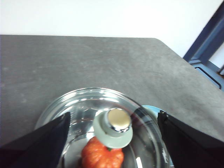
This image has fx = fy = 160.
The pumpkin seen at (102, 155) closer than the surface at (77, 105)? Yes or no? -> Yes
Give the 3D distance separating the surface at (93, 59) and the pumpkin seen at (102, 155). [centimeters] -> 48.9 cm
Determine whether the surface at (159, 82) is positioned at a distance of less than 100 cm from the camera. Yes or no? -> Yes
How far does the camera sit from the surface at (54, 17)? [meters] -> 0.674 m
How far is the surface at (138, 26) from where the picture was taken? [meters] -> 0.986 m
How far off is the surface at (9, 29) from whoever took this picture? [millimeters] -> 611 mm
